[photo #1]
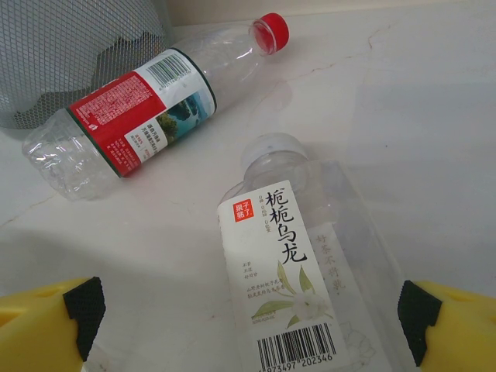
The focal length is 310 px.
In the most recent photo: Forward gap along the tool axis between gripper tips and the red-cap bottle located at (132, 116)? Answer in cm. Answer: 13.4
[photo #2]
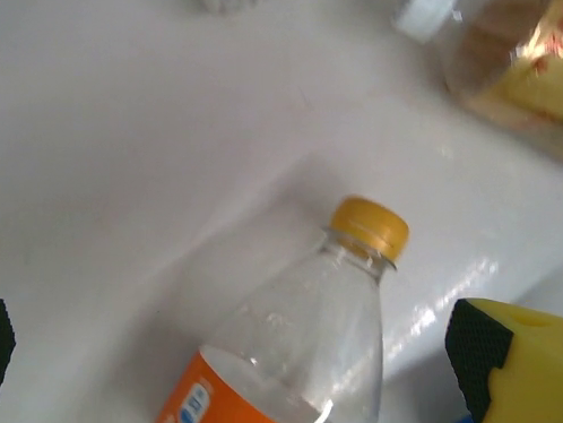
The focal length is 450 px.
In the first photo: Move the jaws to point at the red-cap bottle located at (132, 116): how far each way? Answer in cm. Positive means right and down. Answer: (-8.0, -2.2)
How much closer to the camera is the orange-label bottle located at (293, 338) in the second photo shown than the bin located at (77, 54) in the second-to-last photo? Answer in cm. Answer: 6.8
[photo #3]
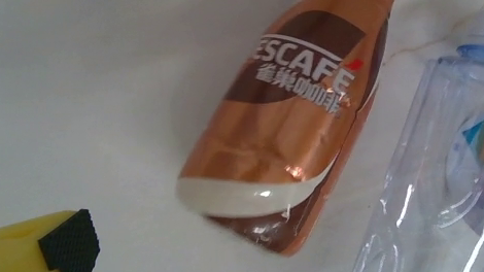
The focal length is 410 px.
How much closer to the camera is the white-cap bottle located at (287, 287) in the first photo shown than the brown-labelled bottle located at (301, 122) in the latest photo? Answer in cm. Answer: 3.2
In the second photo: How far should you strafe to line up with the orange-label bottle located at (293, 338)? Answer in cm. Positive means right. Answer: +2.6
